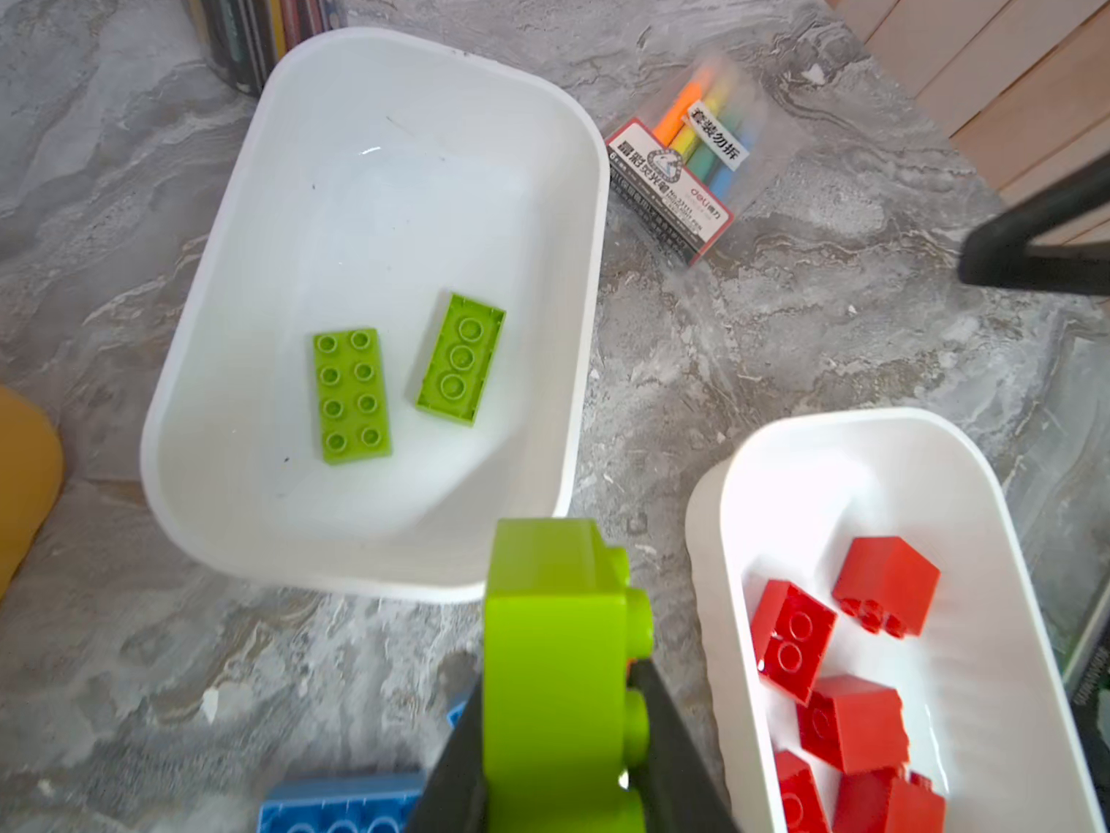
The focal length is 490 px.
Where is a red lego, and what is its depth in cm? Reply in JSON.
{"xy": [888, 578], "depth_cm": 26.4}
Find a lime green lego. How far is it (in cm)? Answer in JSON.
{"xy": [352, 407], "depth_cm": 24.9}
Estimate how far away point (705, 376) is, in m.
0.311
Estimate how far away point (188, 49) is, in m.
0.291
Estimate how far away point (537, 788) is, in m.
0.068
